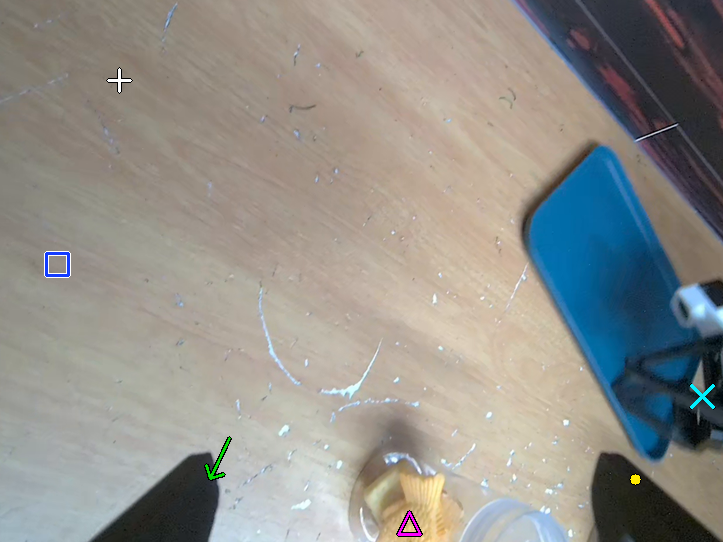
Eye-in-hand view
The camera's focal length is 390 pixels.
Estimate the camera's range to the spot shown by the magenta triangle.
9.6 inches.

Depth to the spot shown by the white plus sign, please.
9.8 inches.

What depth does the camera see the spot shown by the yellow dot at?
3.1 inches.

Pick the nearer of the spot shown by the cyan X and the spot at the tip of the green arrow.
The spot at the tip of the green arrow.

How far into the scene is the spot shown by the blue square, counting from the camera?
8.9 inches.

